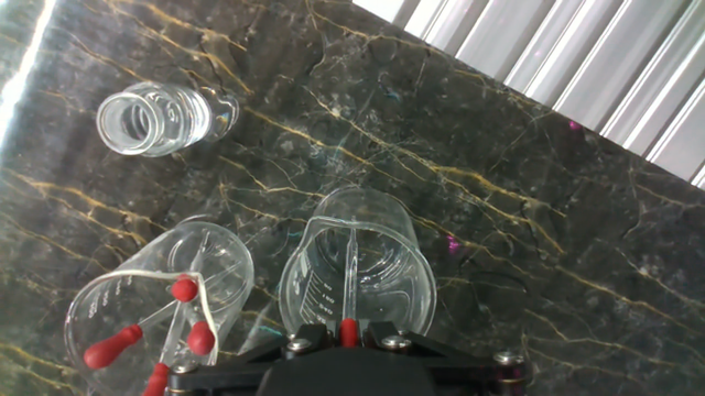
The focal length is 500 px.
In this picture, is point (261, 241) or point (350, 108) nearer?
point (350, 108)

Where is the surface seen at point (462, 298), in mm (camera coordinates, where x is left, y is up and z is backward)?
(-80, -80, -377)

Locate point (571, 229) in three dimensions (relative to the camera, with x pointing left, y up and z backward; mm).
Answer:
(-156, -26, -362)

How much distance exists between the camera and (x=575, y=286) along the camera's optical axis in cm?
37.2

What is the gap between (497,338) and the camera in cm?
38.3

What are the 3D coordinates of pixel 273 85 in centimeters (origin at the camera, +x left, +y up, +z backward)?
(5.7, 7.5, -34.6)

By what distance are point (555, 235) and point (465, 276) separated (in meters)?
0.071

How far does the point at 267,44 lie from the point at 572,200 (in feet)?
0.791

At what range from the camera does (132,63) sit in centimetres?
34.5

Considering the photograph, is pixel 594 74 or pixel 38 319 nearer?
pixel 594 74

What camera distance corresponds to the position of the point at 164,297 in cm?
35.5

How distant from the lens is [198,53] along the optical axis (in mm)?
342

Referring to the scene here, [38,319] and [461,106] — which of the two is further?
[38,319]

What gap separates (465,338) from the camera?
384mm

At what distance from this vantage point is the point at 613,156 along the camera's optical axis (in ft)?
1.148

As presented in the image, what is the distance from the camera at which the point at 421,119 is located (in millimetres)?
348

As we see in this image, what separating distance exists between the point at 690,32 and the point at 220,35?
1.035 ft

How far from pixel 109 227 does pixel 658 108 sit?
1.315 feet

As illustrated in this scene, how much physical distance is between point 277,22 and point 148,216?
16.9 cm

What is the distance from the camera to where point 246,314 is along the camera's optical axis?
385mm

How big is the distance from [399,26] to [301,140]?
0.337 feet
